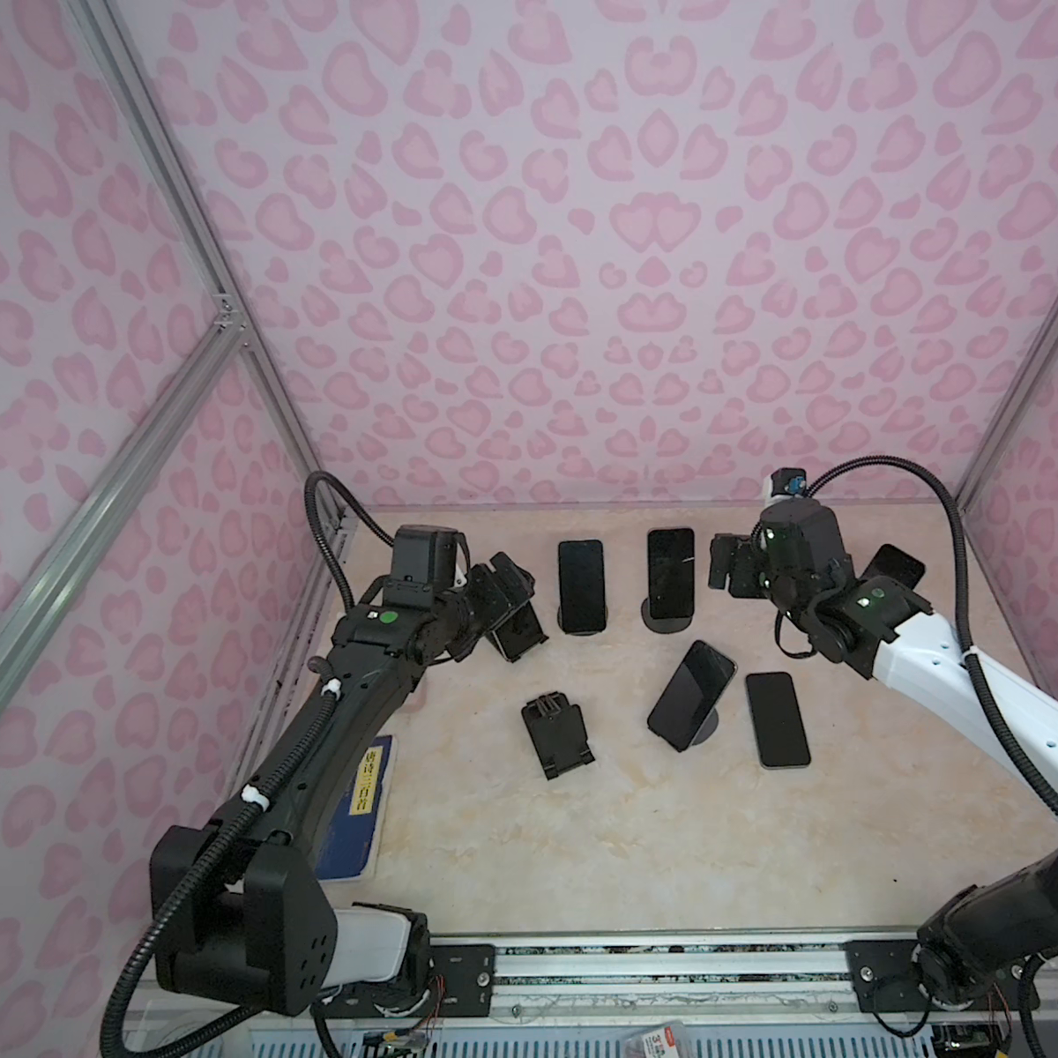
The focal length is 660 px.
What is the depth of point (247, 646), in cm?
100.2
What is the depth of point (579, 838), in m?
0.854
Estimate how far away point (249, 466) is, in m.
1.008
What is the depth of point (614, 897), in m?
0.810
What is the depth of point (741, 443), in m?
1.166
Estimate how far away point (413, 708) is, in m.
0.960
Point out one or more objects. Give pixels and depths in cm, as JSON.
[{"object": "purple phone", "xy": [778, 725], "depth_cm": 94.7}, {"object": "black folding stand, front", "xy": [555, 724], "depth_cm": 86.4}, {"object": "blue pad", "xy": [349, 857], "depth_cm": 82.5}, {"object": "black round phone stand", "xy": [665, 625], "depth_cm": 106.9}, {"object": "black round stand, front middle", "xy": [699, 740], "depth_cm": 90.0}, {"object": "silver-edged phone on round stand", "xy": [674, 546], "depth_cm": 98.2}]
